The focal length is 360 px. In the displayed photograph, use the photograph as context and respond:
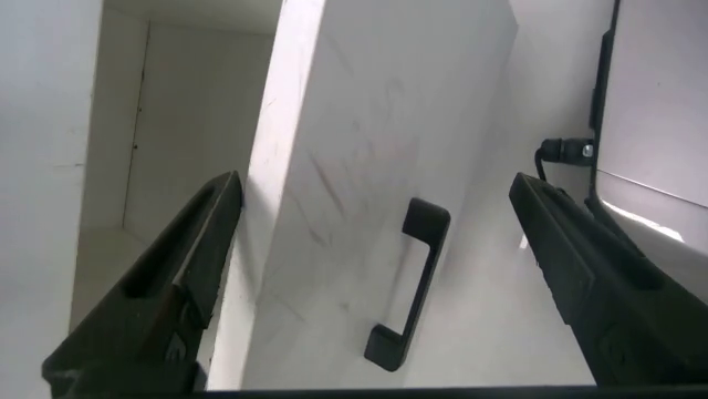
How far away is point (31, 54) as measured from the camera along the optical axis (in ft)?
0.552

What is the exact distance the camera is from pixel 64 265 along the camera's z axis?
20.6 centimetres

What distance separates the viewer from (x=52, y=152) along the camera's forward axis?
18.6 centimetres

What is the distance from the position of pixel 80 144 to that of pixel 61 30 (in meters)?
0.056

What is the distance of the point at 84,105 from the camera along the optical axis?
18.9cm

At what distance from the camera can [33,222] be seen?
0.189 meters

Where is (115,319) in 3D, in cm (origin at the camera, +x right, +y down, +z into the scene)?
(-4.5, 2.2, 6.9)

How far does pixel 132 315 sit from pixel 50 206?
17.1cm

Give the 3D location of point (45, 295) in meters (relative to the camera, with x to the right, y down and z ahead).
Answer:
(-0.172, 0.051, 0.203)

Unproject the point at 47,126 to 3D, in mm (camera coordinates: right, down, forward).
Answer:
(-152, -40, 180)

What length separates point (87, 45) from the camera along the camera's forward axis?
18.1 centimetres

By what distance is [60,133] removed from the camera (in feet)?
0.610

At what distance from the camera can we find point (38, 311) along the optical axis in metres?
0.203

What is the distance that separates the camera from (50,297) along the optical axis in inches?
8.10
